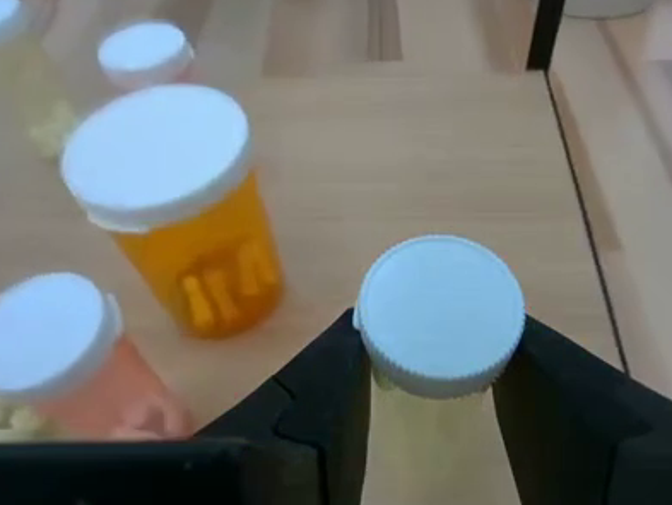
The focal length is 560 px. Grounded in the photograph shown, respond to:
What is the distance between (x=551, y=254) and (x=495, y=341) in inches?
4.37

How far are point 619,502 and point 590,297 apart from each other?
12.6 centimetres

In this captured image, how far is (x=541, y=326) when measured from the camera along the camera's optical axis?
3.65 inches

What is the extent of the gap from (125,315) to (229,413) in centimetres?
13.2

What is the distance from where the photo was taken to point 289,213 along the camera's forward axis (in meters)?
0.205

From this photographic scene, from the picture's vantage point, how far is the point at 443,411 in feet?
0.301

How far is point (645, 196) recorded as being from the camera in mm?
250

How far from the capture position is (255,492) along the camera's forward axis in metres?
0.040

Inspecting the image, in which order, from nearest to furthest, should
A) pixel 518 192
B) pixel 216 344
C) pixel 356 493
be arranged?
pixel 356 493 → pixel 216 344 → pixel 518 192

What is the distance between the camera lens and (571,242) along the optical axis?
184 mm

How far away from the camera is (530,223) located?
191mm

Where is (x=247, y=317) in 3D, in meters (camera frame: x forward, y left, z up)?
(0.172, 0.027, -0.020)

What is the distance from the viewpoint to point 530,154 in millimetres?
211

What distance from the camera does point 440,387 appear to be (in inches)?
3.29

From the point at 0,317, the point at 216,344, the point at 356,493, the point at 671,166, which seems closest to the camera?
the point at 356,493

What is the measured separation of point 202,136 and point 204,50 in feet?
0.805

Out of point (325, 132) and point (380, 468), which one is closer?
point (380, 468)

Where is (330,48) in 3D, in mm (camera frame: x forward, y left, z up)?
(345, 3, 128)

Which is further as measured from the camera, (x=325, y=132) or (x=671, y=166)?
(x=671, y=166)

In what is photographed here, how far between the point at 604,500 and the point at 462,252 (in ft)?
0.141

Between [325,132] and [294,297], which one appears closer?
[294,297]

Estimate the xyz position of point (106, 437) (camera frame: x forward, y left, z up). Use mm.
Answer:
(136, 54, -43)
